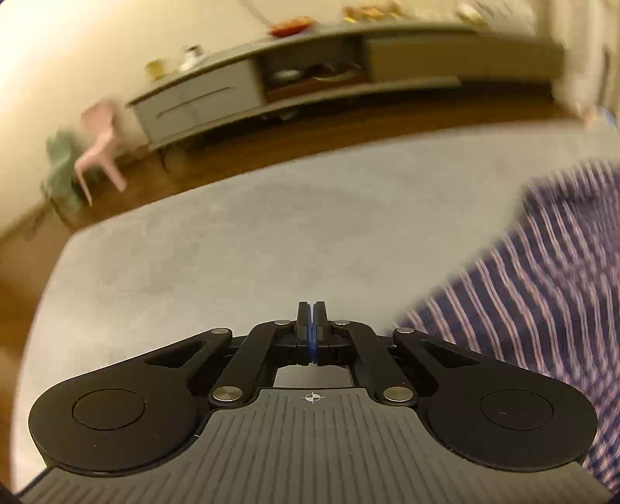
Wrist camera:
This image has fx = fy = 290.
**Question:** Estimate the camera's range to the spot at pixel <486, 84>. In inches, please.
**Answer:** Around 46.8 inches.

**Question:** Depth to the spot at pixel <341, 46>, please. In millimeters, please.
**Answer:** It's about 1164 millimeters away.

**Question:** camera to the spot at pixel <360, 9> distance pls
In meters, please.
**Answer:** Around 1.093 meters.

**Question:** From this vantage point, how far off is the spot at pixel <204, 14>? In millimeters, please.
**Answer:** Somewhere near 1027 millimeters.

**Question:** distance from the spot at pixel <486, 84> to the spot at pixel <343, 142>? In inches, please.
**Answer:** Just about 36.4 inches.

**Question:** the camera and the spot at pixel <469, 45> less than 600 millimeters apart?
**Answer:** No.

